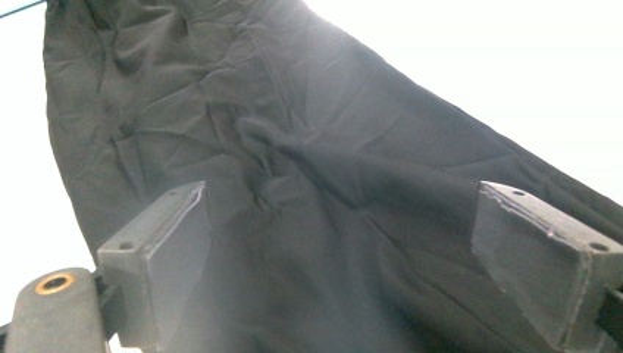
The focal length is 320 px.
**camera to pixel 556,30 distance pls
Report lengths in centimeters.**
23.8

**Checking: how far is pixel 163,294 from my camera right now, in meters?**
0.068

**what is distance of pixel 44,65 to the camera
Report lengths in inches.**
10.3

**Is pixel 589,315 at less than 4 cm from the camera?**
Nope.

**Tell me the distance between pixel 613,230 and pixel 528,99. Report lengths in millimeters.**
90

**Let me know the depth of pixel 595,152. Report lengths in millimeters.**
166

